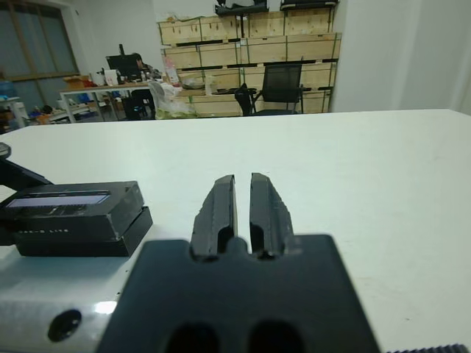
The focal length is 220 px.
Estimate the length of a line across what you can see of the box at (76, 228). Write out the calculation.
Physical size ≈ 6.3 cm
Edge pixels: (76, 184), (76, 256)
Size in pixels = 256 − 184 = 72 px
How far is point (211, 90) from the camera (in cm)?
289.9
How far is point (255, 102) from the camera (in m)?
2.611
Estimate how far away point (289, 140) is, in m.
0.450
